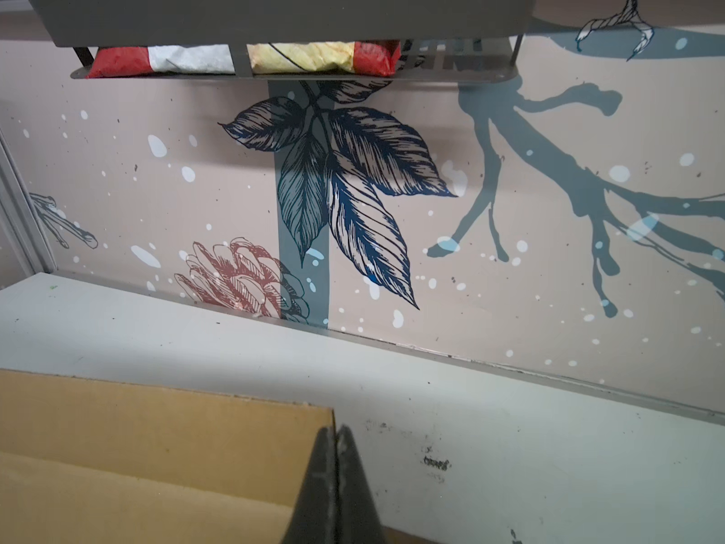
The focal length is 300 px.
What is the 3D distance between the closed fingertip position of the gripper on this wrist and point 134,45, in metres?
0.317

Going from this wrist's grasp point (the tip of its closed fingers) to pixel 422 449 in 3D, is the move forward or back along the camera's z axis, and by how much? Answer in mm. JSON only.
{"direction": "forward", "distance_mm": 241}

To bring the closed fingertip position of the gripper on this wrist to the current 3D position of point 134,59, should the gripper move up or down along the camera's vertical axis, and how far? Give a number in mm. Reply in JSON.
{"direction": "up", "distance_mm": 217}

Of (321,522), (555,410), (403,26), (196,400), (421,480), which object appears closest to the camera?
(321,522)

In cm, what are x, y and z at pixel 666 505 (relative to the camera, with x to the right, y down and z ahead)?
(28.1, 20.3, 31.6)

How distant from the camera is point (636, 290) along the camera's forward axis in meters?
0.400

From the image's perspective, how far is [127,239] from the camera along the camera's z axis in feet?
1.749

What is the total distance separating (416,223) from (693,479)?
370 mm

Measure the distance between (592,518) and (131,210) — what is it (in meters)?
0.724

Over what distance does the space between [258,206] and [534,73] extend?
37.3 centimetres

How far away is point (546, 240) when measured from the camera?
15.68 inches

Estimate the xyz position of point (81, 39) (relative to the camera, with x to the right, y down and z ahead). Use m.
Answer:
(-0.240, -0.186, 0.236)

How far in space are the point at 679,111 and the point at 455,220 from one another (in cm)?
21.8

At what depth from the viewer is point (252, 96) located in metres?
0.393

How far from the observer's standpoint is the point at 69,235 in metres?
0.558

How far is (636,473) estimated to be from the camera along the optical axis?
33.9 cm

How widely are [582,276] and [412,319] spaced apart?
0.717 ft

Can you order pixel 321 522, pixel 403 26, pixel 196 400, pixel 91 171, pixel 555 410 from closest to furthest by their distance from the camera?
pixel 321 522 < pixel 196 400 < pixel 403 26 < pixel 555 410 < pixel 91 171

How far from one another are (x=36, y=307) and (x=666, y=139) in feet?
2.895

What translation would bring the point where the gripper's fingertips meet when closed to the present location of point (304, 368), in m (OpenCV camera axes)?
(-0.072, 0.073, 0.317)

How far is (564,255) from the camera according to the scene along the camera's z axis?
40.2 cm

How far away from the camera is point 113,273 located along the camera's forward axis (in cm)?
57.4

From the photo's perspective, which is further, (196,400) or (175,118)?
(175,118)

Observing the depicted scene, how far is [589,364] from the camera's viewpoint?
0.451 m

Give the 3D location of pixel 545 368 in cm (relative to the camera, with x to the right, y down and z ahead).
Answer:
(25.9, 12.8, 46.7)

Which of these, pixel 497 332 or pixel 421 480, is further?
pixel 497 332

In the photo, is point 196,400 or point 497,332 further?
point 497,332
